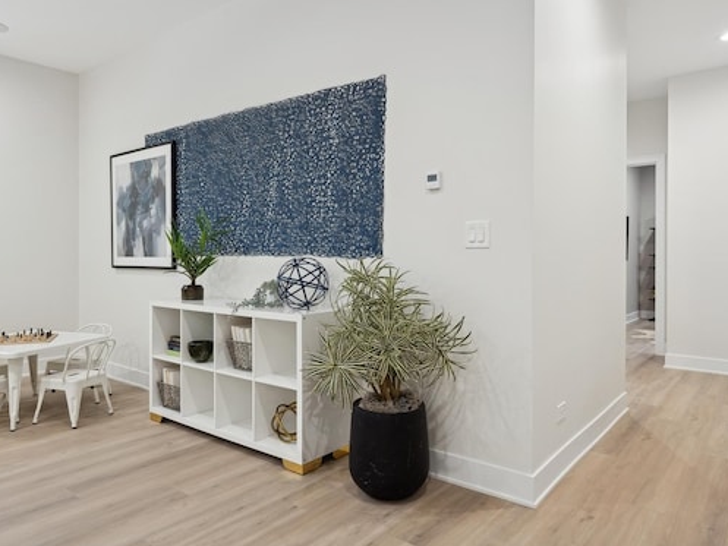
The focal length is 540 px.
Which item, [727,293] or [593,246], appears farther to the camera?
[727,293]

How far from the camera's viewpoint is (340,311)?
2.60 m

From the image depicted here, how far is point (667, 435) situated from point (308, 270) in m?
2.39

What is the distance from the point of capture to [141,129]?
14.7 ft

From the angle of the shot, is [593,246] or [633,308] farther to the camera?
[633,308]

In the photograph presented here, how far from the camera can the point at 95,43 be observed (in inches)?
174

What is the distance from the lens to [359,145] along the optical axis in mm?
2948

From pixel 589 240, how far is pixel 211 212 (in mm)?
2518

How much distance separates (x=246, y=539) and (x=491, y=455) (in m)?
1.13

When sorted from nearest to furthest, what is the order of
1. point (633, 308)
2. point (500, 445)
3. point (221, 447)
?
point (500, 445) < point (221, 447) < point (633, 308)

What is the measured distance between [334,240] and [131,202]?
7.86ft

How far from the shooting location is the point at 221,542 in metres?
2.06

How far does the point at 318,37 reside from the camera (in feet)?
10.3

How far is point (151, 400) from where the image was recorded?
352cm

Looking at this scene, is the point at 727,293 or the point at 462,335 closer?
the point at 462,335

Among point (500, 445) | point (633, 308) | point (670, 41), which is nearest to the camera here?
point (500, 445)

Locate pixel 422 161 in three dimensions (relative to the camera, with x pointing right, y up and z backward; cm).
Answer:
(30, 56, -269)

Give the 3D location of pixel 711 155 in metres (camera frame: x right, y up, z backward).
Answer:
(3.21, 1.09, -4.96)

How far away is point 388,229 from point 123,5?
8.69ft

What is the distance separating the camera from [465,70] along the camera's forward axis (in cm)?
253

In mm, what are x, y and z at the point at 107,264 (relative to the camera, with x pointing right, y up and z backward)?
(-2349, 82, -4889)

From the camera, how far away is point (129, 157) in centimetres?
455

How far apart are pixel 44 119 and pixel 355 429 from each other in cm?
444
